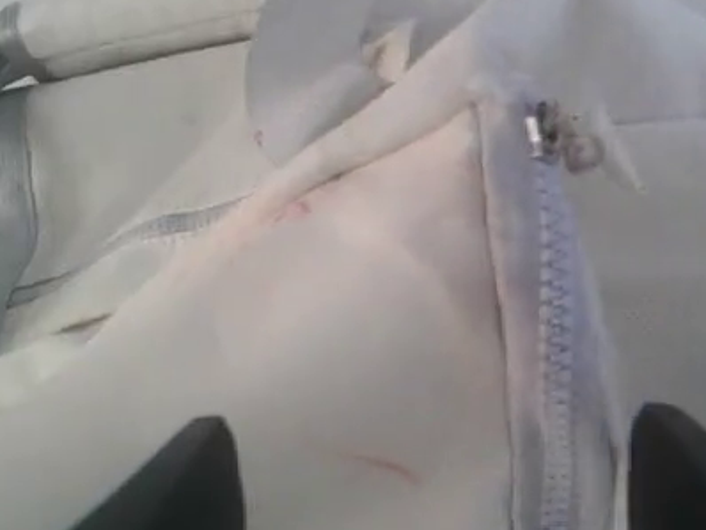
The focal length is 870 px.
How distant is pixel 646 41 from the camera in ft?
0.917

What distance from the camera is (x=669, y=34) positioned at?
0.919 ft

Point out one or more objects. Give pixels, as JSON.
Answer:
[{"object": "closed zipper", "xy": [557, 412]}, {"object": "zipper slider", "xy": [561, 137]}]

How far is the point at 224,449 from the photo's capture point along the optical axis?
0.114 m

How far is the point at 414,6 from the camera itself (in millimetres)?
344

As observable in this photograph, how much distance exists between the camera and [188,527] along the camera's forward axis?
99 millimetres

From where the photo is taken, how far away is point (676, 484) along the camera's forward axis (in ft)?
0.318

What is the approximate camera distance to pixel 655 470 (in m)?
0.105
